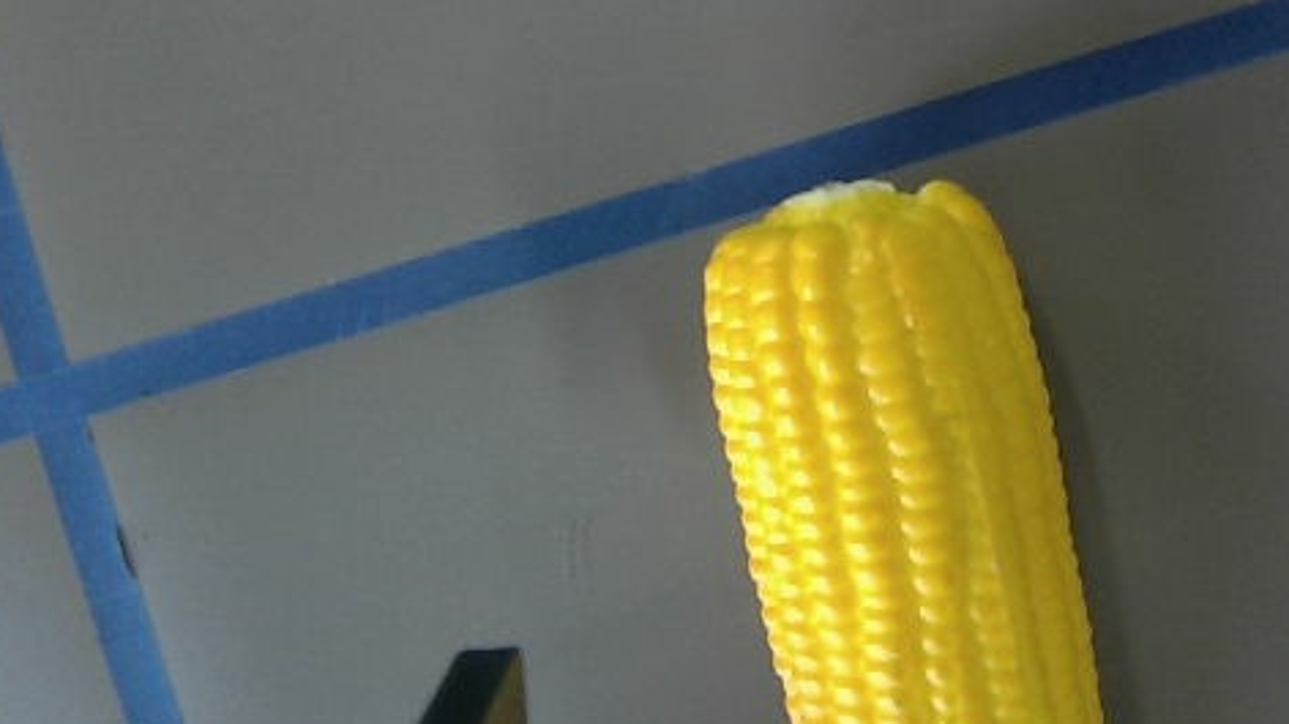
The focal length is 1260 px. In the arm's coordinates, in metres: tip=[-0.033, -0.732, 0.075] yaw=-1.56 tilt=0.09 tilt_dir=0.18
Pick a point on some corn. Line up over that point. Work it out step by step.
Corn: at (916, 517)
Where the gripper would land: (889, 605)
Gap right in the image ~ 0.004 m
Gap up in the image ~ 0.013 m
Image right, in the arm's axes = (cos(yaw), sin(yaw)) = (cos(-1.56), sin(-1.56)) = (0.011, -1.000)
Image up, in the arm's axes = (-sin(yaw), cos(yaw)) = (1.000, 0.011)
Move = gap right * image right + gap up * image up = 0.004 * (0.011, -1.000) + 0.013 * (1.000, 0.011) = (0.013, -0.004) m
Goal = tip + move = (-0.033, -0.732) + (0.013, -0.004) = (-0.020, -0.736) m
Distance to move = sqrt(0.013**2 + (-0.004)**2) = 0.014 m
Already lined up (within 0.02 m)? 0.014 < 0.02, so yes
